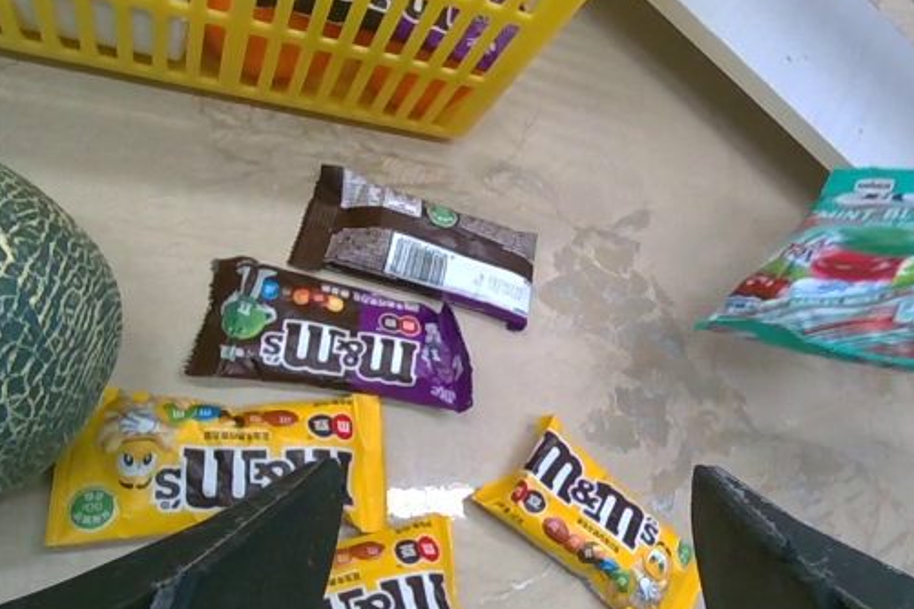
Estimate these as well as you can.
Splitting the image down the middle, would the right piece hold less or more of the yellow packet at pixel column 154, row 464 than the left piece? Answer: Less.
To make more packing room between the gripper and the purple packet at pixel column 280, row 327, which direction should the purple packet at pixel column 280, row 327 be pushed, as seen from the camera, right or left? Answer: Left.
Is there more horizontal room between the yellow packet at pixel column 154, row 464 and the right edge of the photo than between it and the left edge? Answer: Yes.
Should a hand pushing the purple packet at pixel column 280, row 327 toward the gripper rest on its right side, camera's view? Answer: No.
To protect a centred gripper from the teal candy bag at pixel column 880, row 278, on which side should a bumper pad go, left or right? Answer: Right.
